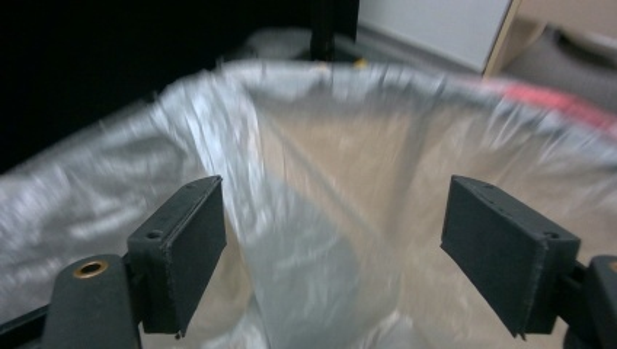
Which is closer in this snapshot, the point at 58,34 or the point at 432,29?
the point at 58,34

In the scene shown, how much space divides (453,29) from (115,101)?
56.93 inches

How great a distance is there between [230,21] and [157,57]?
0.331m

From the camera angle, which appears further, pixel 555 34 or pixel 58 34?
pixel 555 34

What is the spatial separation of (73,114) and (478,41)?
5.350ft

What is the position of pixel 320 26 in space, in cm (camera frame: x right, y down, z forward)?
(6.2, -68.6, 146.6)

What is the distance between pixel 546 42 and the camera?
1.637 m

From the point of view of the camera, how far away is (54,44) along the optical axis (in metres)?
0.951

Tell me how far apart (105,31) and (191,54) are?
308 mm

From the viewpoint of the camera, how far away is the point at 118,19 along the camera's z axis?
102.6 centimetres

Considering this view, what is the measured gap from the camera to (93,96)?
110.7 centimetres

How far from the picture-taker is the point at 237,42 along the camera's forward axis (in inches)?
53.75

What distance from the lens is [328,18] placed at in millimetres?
1448

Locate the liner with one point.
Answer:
(291,240)

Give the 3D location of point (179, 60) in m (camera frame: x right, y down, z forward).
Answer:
(-0.503, -0.449, 1.239)

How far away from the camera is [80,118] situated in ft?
3.684

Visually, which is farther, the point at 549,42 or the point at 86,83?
the point at 549,42

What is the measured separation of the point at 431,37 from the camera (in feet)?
4.984
